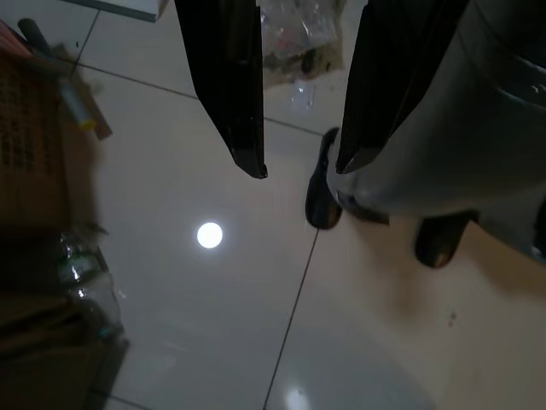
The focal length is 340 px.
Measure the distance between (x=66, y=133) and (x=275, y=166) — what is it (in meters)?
0.391

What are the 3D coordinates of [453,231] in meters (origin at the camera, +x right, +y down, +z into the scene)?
(0.311, 0.034, 0.580)

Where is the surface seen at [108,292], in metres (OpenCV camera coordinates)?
(-0.291, 0.142, 0.593)

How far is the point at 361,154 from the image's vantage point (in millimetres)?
89

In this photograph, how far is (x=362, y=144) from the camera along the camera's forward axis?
0.278 feet

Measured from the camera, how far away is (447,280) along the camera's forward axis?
58.9 centimetres

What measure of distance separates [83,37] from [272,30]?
0.376 m

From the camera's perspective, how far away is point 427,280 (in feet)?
1.935

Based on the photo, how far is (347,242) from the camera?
23.45 inches

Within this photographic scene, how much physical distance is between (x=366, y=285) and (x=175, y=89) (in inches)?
19.72

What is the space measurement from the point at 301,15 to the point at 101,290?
587mm

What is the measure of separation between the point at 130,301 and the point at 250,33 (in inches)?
24.11

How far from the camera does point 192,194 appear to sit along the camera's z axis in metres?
0.608

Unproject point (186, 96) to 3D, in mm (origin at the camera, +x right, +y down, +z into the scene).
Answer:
(-163, -216, 630)

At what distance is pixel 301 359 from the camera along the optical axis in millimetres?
587

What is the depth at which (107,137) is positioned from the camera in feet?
2.018

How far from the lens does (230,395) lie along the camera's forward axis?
58.7 centimetres

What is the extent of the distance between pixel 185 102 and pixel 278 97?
17.3cm
